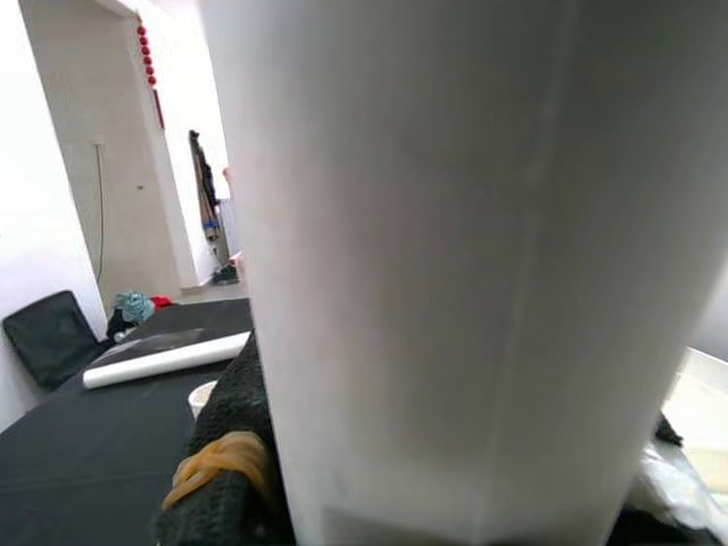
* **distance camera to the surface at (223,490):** 6.1 centimeters
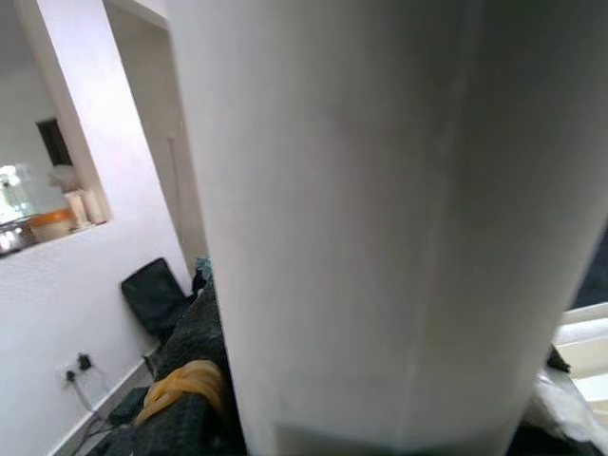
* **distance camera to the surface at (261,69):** 4.0 centimeters
